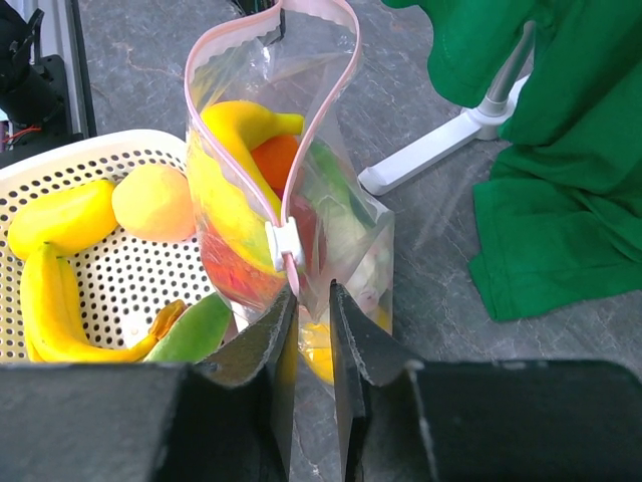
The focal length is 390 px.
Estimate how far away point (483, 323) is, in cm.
39.0
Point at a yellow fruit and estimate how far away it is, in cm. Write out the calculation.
Position in the image: (72, 218)
Endpoints: (55, 193), (72, 255)
Size in pixels = √((72 − 55)² + (255 − 193)²) = 64 px
Physical size ≈ 6.5 cm
Depth = focal length × physical size / size in pixels = 390 × 6.5 / 64 = 39.6 cm
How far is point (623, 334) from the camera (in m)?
0.380
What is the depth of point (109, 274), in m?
0.420
